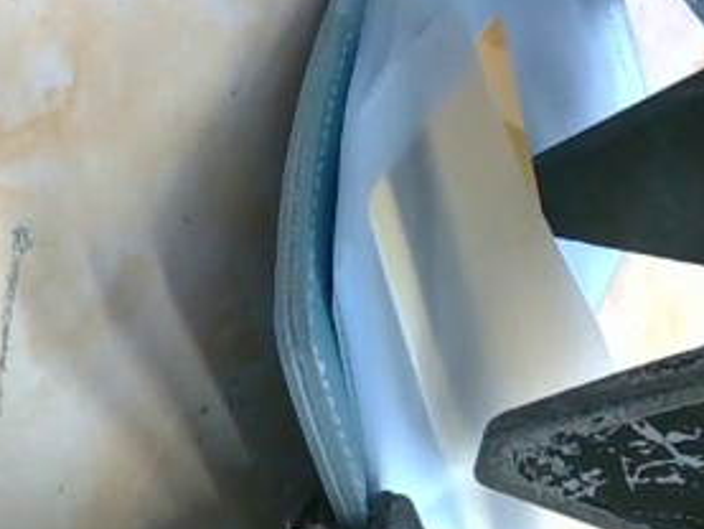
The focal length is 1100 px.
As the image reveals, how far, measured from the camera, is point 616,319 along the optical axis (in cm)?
26.3

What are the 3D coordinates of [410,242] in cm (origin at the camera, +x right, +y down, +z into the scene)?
(0.8, -0.3, 15.4)

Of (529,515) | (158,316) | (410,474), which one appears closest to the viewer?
(158,316)

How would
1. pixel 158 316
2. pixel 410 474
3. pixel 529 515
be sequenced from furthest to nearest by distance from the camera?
pixel 529 515 > pixel 410 474 > pixel 158 316

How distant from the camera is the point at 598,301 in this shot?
0.777 ft

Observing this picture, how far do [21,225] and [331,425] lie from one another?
4.6cm

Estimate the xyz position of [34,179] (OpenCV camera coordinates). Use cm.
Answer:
(-3.2, -0.8, 11.3)

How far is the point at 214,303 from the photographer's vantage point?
0.446 feet

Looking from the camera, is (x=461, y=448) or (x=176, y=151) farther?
(x=461, y=448)

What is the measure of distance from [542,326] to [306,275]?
56mm

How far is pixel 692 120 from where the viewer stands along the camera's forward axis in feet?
0.60

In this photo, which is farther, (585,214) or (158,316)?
(585,214)

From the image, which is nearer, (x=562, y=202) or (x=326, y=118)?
(x=326, y=118)

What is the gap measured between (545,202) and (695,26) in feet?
0.51

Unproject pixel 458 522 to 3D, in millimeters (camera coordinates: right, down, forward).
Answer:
(16, 39, 163)

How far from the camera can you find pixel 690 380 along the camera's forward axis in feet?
0.43

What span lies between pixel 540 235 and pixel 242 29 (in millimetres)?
64

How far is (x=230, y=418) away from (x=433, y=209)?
4.4 cm

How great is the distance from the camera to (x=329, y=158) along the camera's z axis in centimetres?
14.3

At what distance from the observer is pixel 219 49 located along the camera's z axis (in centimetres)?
14.0

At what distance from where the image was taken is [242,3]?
5.68 inches

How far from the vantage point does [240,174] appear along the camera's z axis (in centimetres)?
14.2

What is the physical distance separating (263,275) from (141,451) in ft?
0.10
